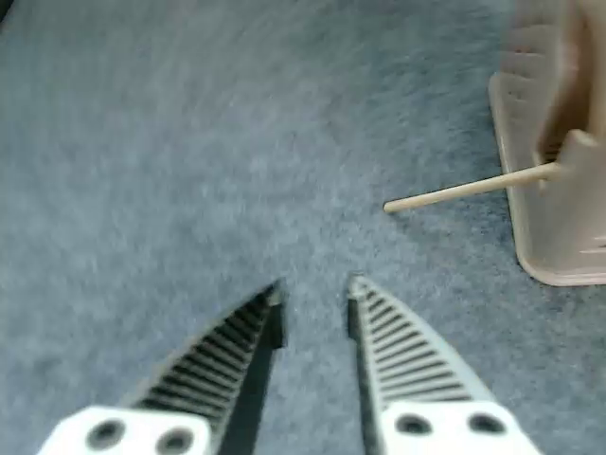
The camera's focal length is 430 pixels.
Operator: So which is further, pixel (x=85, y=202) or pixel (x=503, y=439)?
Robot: pixel (x=85, y=202)
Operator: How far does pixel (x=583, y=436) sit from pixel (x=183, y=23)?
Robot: 400 mm
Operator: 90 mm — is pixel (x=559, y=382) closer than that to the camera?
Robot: nope
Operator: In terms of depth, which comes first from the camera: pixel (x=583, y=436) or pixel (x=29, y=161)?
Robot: pixel (x=583, y=436)
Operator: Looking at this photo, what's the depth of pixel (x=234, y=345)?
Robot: 102 mm
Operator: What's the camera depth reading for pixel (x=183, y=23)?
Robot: 376 mm
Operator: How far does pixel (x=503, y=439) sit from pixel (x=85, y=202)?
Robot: 327 mm
